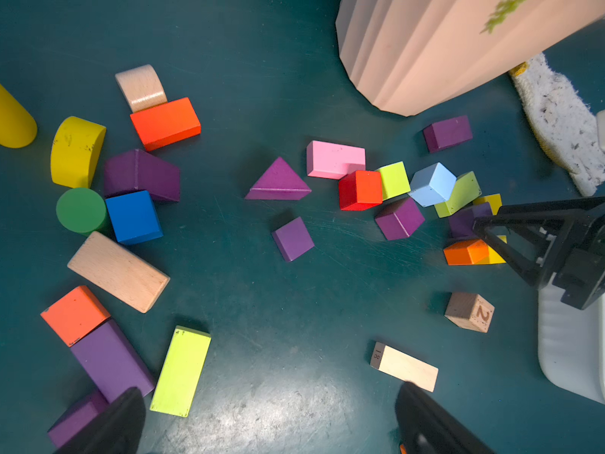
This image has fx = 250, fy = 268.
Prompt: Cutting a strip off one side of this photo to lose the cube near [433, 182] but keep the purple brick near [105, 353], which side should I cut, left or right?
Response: Right

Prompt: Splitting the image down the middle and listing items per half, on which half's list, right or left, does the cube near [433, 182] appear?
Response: Right

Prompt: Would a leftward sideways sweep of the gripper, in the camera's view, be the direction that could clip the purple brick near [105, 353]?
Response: Yes

